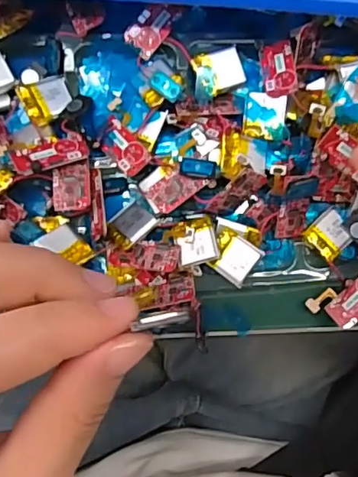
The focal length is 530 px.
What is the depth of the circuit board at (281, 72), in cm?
23.3
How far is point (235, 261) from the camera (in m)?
0.23
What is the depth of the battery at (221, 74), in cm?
23.6
